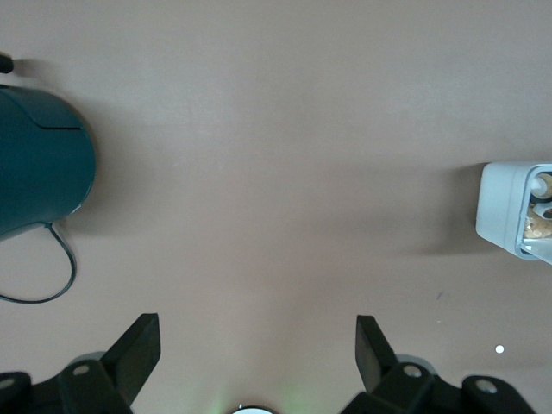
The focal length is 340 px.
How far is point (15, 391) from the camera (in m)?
0.094
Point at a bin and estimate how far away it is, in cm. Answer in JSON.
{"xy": [504, 208], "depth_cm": 54.0}
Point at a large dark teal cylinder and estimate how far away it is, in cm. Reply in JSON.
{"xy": [39, 172], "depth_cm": 43.9}
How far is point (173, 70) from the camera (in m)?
0.563
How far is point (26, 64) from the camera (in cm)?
55.6
